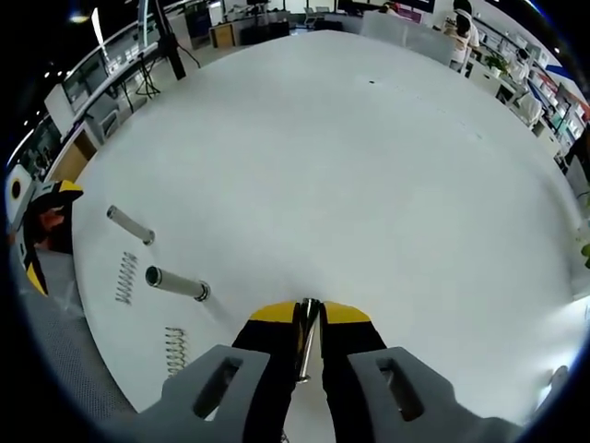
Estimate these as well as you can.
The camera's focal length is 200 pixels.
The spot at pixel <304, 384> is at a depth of 0.096 meters.
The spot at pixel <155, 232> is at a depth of 0.156 meters.
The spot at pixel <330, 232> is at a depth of 0.149 meters.
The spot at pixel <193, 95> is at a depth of 0.298 meters.
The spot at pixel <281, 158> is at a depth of 0.189 meters.
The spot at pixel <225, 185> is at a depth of 0.176 meters.
